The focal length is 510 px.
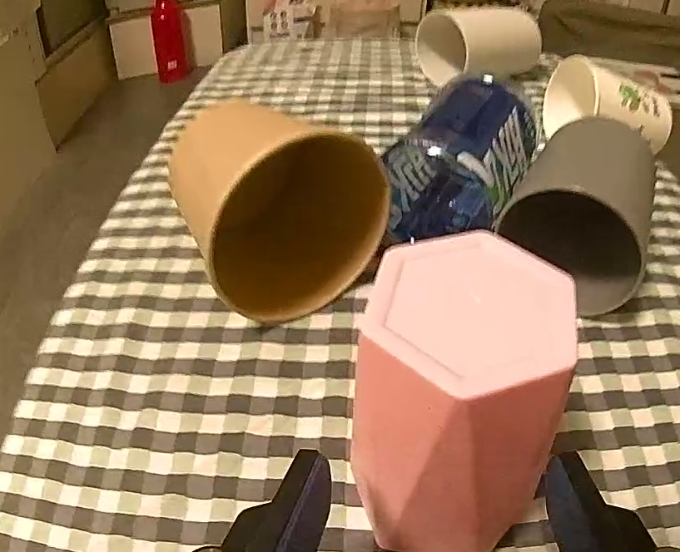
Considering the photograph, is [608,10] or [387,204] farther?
[608,10]

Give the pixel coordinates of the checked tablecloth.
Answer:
(140, 430)

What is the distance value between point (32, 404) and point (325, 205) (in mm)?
177

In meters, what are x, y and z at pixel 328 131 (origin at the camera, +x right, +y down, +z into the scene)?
(-0.006, -0.056, 0.195)

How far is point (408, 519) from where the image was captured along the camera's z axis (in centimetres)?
13.5

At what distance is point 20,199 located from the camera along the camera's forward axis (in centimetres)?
127.9

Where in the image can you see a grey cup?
(581,214)

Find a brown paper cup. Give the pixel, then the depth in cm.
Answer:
(281, 218), 28.2 cm

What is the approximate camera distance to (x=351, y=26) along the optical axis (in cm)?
165.3

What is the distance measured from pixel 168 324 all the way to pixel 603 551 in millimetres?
214

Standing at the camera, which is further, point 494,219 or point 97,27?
point 97,27

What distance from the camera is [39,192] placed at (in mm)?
1316

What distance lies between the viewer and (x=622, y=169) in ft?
0.69

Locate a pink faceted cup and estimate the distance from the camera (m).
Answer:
[462, 396], 0.094 m

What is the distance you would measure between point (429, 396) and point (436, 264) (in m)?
0.04

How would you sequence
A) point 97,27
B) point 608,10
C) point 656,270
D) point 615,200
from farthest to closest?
point 97,27 → point 608,10 → point 656,270 → point 615,200

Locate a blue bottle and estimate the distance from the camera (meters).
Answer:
(464, 164), 0.217 meters

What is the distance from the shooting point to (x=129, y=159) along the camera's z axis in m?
1.39

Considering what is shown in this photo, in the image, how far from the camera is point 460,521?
0.415ft

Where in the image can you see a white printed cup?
(610,101)

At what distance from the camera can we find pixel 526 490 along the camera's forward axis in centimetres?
12.6

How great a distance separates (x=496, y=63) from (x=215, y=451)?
38.4 centimetres

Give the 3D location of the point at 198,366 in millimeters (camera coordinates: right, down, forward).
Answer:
(-64, 38, 220)
